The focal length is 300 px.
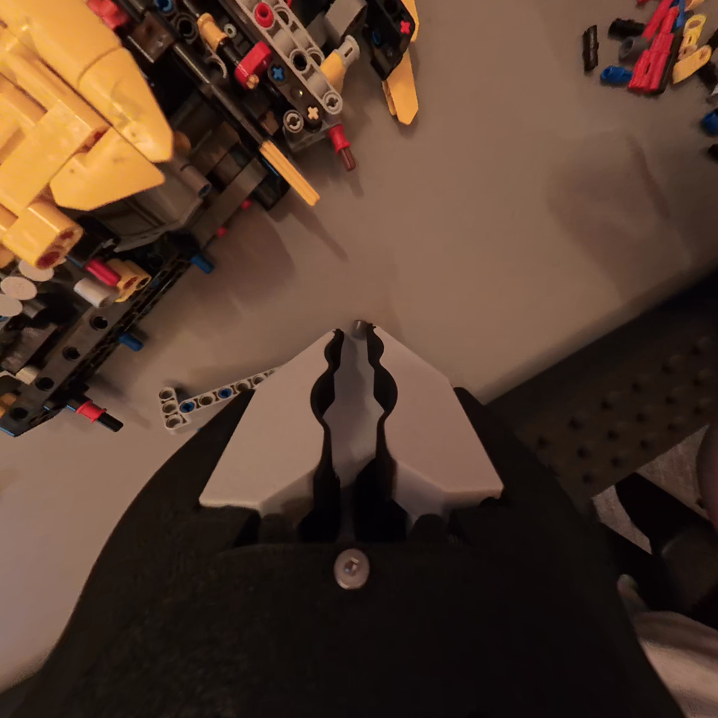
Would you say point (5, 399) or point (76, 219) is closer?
point (76, 219)

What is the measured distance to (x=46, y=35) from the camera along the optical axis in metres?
0.07

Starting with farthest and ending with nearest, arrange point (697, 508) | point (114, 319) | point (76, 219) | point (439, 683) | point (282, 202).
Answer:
point (697, 508), point (282, 202), point (114, 319), point (76, 219), point (439, 683)

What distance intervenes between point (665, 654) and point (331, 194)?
0.39m

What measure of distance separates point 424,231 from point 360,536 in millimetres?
170

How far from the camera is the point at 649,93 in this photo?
15.9 cm

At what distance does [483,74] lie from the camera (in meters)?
0.14

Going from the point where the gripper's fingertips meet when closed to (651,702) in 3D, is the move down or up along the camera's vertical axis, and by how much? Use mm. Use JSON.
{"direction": "down", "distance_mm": 60}

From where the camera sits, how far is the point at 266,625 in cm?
4.3

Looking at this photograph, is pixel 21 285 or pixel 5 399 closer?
pixel 21 285

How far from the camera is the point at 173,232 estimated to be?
119 mm

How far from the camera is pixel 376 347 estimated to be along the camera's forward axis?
12.2 centimetres

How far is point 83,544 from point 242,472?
167 mm

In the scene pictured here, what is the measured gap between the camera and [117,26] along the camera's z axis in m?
0.09

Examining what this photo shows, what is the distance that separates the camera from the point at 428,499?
0.07 metres

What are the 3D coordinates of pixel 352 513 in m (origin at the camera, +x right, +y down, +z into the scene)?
(-0.004, 0.089, 0.173)

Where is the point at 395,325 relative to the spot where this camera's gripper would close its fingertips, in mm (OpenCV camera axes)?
(20, -4, 12)

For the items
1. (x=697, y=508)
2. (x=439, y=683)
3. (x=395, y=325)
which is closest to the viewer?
(x=439, y=683)

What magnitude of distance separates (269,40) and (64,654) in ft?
0.54

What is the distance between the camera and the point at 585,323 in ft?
0.61

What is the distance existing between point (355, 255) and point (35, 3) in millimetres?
113

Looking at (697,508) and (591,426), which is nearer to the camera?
(591,426)

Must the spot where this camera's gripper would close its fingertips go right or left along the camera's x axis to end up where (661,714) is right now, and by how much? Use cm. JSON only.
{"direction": "right", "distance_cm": 3.9}

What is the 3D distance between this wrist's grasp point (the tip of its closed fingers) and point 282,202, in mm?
69

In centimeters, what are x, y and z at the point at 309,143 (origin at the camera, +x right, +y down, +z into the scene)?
(-2.0, -8.9, 12.5)

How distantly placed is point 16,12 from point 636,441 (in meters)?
0.31

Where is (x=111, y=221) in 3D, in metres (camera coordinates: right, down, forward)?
(-0.083, -0.046, 0.101)
